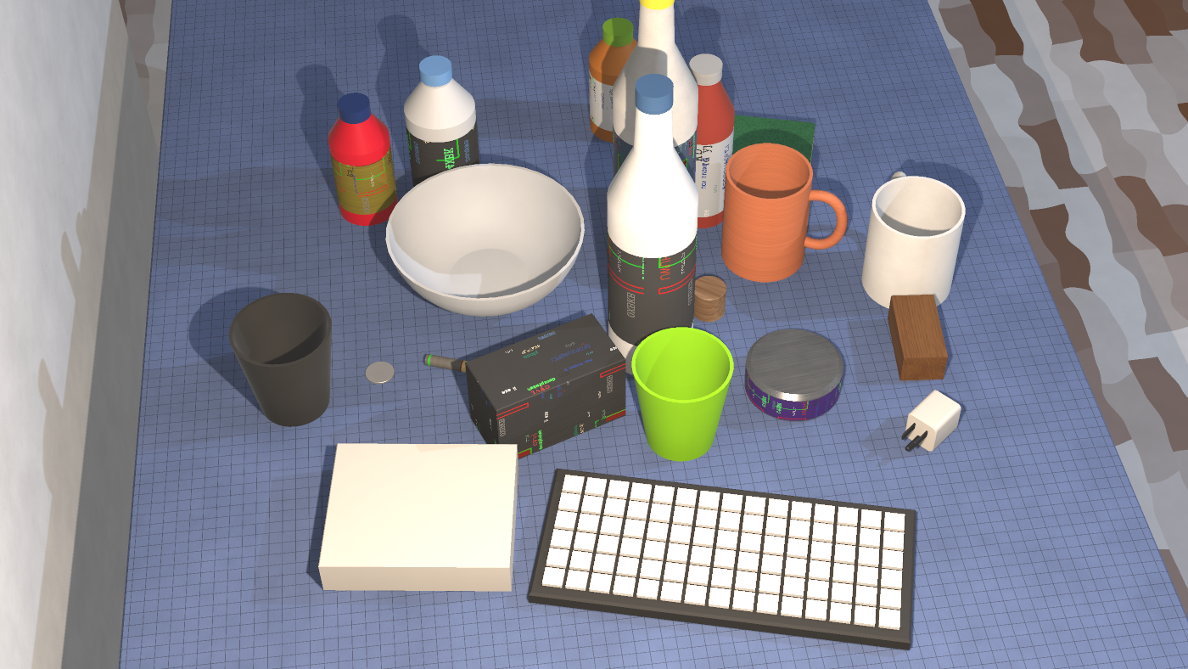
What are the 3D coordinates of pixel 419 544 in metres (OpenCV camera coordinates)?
(-0.139, 0.168, 1.379)

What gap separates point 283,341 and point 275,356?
0.053 feet

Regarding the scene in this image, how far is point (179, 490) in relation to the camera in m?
1.46

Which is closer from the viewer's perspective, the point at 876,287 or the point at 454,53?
the point at 876,287

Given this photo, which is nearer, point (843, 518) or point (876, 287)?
point (843, 518)

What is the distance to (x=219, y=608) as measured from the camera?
138.1cm

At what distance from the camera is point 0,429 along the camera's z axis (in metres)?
1.38

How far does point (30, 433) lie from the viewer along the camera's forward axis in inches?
57.65

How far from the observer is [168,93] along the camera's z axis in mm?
1826

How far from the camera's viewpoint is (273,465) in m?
1.48

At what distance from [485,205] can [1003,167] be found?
1.26 m

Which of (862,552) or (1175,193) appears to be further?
(1175,193)

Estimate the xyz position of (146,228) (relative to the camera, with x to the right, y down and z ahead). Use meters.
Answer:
(-0.544, -0.128, 2.098)

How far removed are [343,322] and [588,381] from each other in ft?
0.89

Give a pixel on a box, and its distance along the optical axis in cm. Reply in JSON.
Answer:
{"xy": [421, 518], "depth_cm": 139.6}

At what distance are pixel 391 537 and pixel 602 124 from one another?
55.2cm

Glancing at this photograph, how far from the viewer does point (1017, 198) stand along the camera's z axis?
262.1 centimetres

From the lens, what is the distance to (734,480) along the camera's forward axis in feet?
4.80
